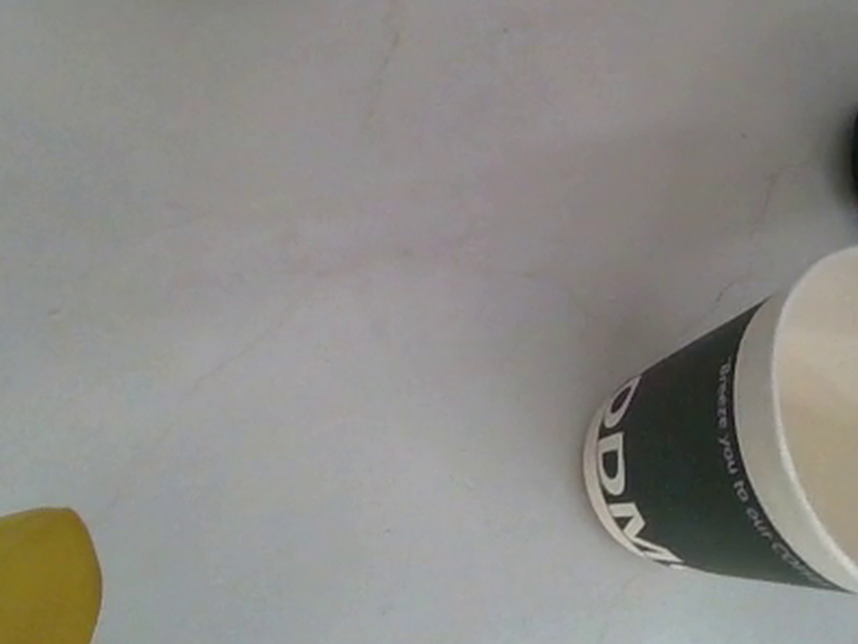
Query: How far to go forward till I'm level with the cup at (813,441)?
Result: 0.082 m.
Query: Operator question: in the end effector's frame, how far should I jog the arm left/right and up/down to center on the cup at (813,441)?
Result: Right 0.067 m, then down 0.052 m.
